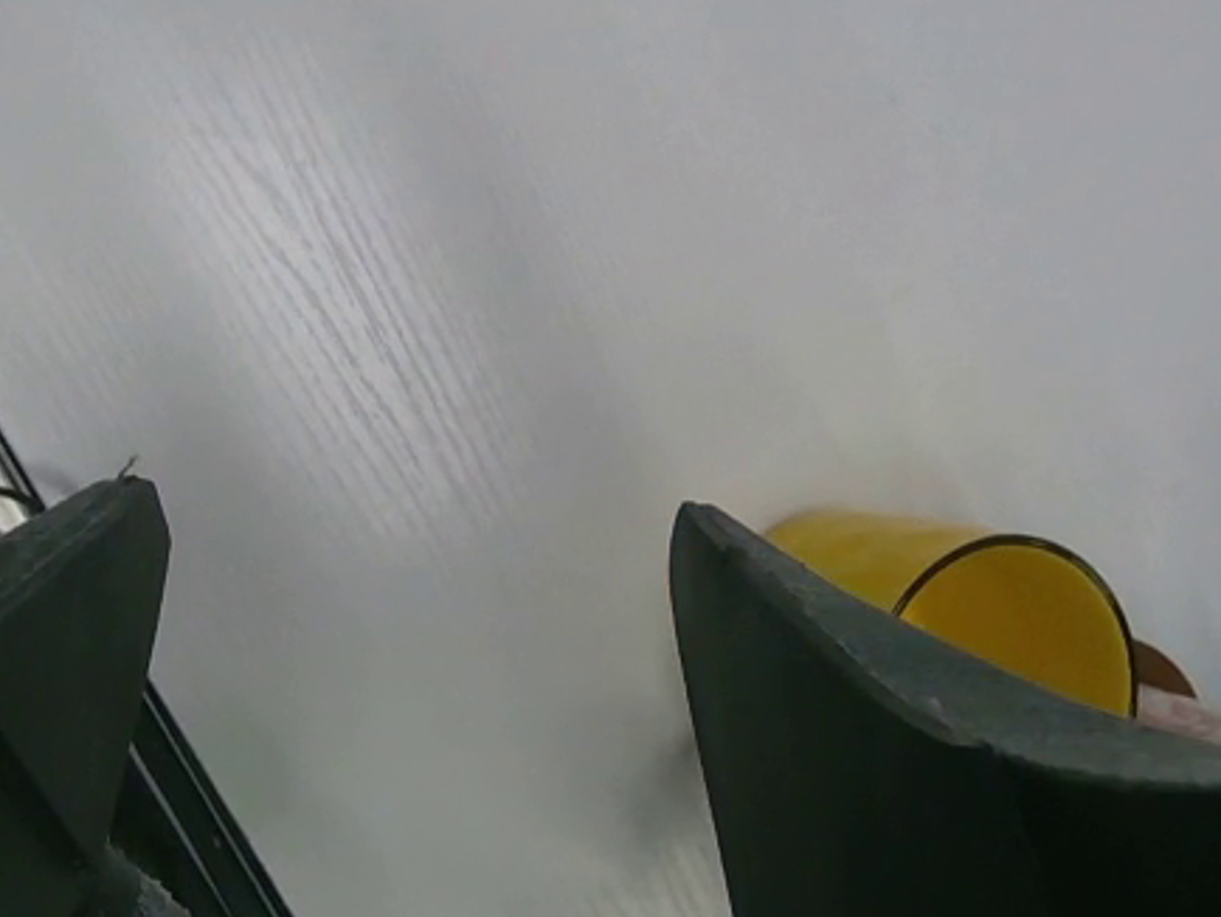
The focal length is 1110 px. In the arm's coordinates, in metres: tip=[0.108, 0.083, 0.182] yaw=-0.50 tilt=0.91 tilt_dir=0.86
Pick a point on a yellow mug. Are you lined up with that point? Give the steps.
Yellow mug: pixel (1017, 600)
Spot straight below the gripper: (285, 447)
Offset right in the image ≈ 0.197 m
Offset up in the image ≈ -0.041 m
Image right, in the arm's axes = (cos(yaw), sin(yaw)) = (cos(-0.50), sin(-0.50)) = (0.878, -0.479)
Image up, in the arm's axes = (-sin(yaw), cos(yaw)) = (0.479, 0.878)
Move = offset right × image right + offset up × image up = 0.197 × (0.878, -0.479) + (-0.041) × (0.479, 0.878) = (0.153, -0.130) m
Goal = tip + move = (0.108, 0.083) + (0.153, -0.130) = (0.261, -0.047) m
Length of the move = √(0.153² + (-0.130)²) = 0.201 m
Lined up (within 0.02 m)? 0.201 ≥ 0.02, so no
